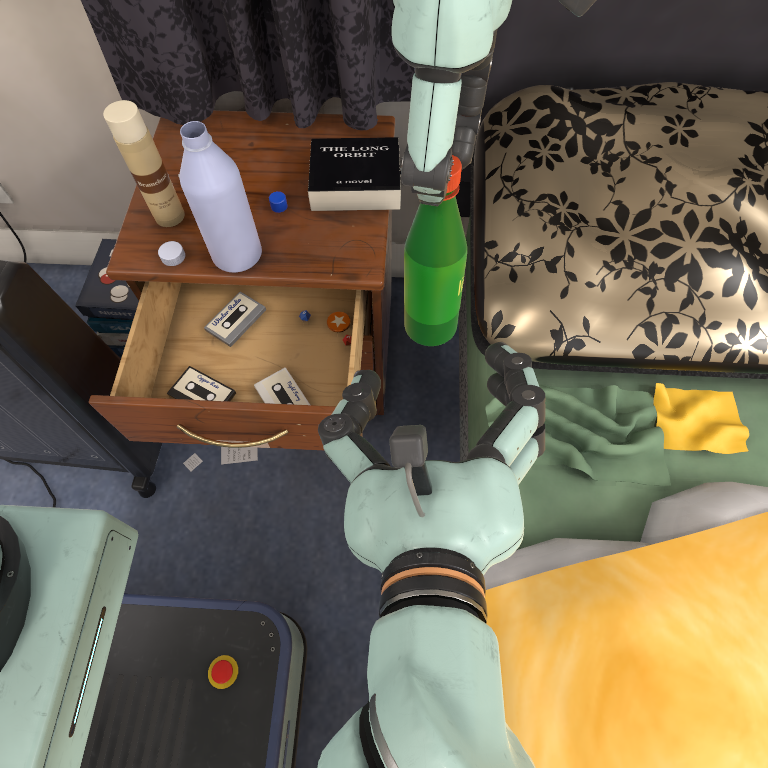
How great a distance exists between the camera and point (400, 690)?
0.798ft

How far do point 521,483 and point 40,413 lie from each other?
84.9 cm

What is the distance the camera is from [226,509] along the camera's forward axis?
128.3 centimetres

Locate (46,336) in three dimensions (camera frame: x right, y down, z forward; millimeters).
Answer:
(-509, -72, 858)

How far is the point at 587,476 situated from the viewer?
793 millimetres

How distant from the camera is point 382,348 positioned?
1109 millimetres

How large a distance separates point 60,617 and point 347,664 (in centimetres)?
80.5

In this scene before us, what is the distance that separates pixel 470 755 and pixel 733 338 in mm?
755

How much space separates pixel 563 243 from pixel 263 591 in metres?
0.906

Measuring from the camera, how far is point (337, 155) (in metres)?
0.953

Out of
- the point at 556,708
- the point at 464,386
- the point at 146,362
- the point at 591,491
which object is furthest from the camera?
the point at 464,386

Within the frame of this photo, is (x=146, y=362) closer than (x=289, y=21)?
No

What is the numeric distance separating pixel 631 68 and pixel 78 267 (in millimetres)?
1448

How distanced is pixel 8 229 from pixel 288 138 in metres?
0.951

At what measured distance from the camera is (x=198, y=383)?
978 mm

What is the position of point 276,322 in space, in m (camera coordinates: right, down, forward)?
(-0.198, -0.113, 1.050)

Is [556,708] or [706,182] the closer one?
[556,708]

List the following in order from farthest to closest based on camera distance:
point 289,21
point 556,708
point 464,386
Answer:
point 464,386, point 289,21, point 556,708

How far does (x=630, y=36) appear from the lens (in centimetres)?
88.7

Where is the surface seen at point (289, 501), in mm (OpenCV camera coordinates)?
(-214, 266, 1290)

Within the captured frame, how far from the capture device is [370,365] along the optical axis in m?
1.132

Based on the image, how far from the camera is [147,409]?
83.5cm

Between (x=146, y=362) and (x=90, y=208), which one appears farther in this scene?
(x=90, y=208)
